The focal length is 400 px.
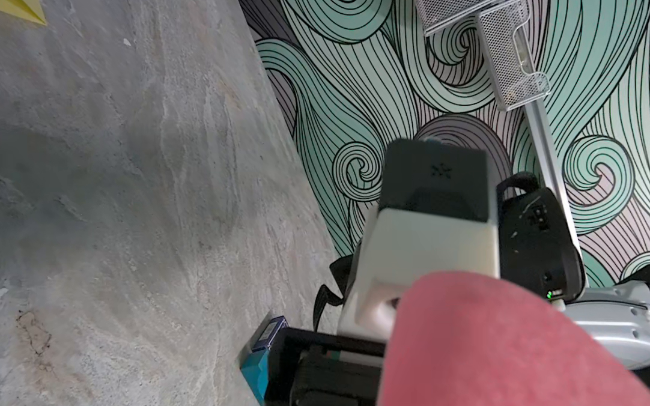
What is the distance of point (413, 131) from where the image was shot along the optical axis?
2.488ft

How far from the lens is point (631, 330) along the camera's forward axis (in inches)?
12.00

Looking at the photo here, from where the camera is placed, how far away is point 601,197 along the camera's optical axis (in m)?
0.684

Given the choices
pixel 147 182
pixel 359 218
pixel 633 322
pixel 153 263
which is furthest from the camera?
pixel 359 218

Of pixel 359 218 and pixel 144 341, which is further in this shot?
pixel 359 218

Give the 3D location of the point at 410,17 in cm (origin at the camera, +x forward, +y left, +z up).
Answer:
(71.4, -15.2, 30.0)

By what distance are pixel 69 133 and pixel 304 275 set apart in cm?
37.1

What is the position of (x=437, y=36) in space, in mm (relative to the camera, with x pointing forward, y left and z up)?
(708, -200, 268)

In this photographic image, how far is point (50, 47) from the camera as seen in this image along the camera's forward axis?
37.1cm

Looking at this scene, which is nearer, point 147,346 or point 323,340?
point 323,340

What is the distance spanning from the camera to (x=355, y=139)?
79.7 centimetres

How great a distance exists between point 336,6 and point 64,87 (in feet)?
1.661

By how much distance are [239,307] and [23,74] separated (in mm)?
277

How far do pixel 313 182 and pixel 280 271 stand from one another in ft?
0.980

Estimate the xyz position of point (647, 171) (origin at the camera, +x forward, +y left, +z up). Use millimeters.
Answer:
(650, -562, 51)

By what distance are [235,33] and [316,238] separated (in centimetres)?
33.8

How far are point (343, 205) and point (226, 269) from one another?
1.303 feet

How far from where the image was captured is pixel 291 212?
0.665 meters

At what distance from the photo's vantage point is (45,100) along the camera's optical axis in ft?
1.147

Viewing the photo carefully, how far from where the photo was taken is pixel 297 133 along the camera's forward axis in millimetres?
830

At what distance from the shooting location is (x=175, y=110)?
486 mm

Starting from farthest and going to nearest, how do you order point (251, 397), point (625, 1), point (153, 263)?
point (625, 1) > point (251, 397) > point (153, 263)

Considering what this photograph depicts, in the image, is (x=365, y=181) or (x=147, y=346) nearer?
(x=147, y=346)
